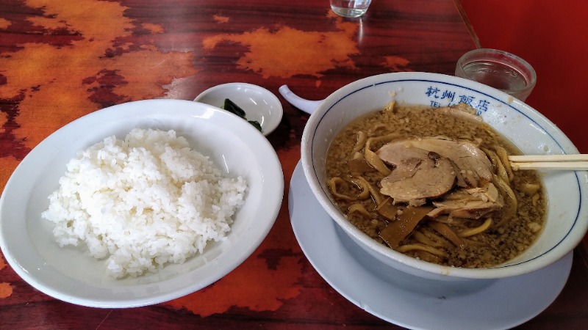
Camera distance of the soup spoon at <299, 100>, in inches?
Close to 18.5 in.
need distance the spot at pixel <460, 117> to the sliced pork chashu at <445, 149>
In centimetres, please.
That's roughly 4.8 cm.
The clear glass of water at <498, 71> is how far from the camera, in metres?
It's roughly 0.507 m from the lens.
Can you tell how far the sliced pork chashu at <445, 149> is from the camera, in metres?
0.374 m from the camera.
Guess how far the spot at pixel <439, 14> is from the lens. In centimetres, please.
That's 60.3 cm.
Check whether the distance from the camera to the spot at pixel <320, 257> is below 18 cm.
no
